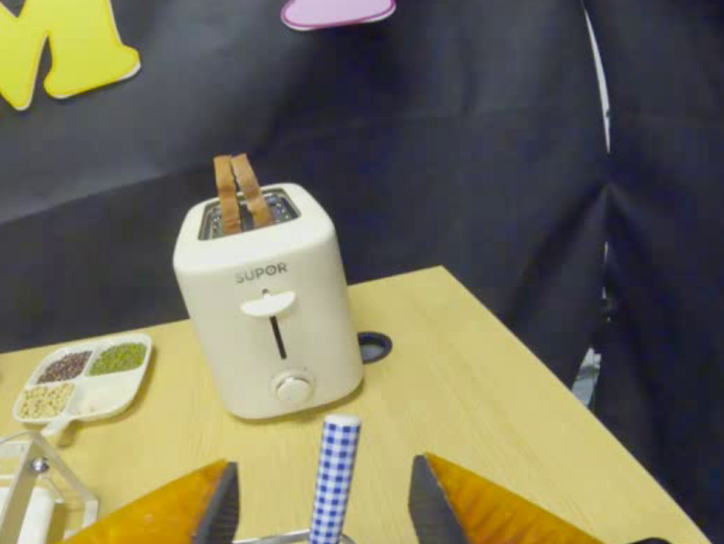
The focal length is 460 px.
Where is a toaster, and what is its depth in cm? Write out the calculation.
Position in the image: (260, 277)
Edge pixels: (190, 320), (346, 283)
Span in the image = sqrt((346 - 190)^2 + (320 - 283)^2) = 160 px
True span ≈ 12.3 cm
Depth = focal length * true span / span in the image = 460 * 12.3 / 160 = 35.4 cm
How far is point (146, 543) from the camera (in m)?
0.087
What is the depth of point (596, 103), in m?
0.611
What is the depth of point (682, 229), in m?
0.530
